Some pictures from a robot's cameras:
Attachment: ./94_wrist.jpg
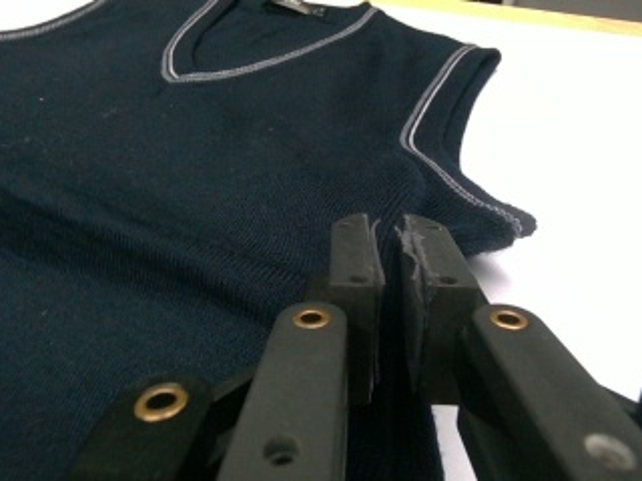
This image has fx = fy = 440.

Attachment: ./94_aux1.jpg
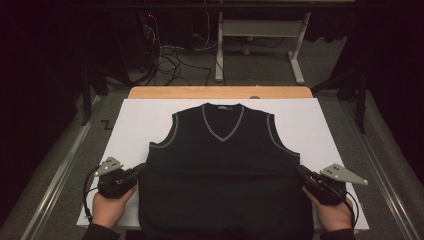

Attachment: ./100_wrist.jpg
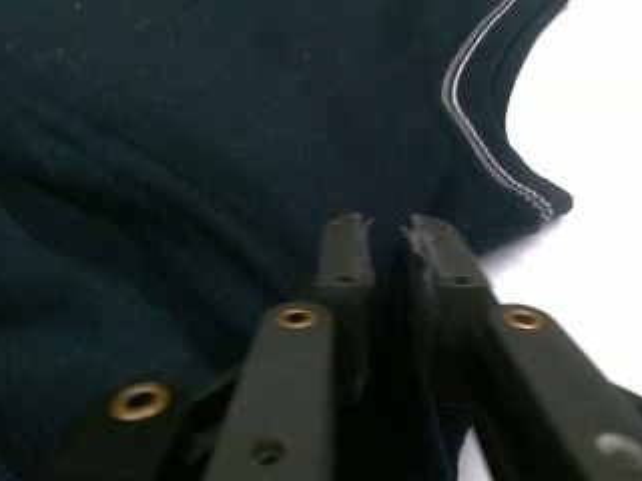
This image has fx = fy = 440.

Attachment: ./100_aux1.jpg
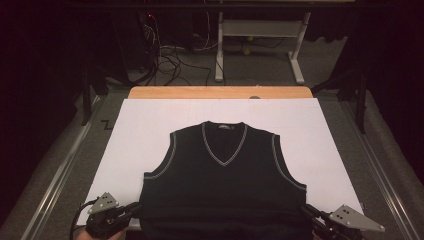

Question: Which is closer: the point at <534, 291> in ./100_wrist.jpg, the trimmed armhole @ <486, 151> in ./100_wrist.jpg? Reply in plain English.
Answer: I'd say the point at <534, 291> in ./100_wrist.jpg.

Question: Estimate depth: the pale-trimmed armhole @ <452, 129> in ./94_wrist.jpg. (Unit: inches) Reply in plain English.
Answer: Roughly 9.6in from the viewpoint.

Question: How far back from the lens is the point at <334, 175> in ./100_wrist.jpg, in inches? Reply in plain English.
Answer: The camera is 6.9in from the point at <334, 175> in ./100_wrist.jpg.

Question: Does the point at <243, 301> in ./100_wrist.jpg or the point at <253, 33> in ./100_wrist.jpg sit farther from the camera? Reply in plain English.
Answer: Looks like the point at <253, 33> in ./100_wrist.jpg.

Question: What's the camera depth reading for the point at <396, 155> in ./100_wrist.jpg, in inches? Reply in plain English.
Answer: Looks like 7.0in.

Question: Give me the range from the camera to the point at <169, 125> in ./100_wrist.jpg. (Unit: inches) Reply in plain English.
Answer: It's 7.8in away.

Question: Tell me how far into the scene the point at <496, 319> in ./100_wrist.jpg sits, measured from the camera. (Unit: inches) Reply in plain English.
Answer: I'd say 2.7in.

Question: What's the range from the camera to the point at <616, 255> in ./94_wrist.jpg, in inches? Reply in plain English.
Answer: I'd say 7.2in.

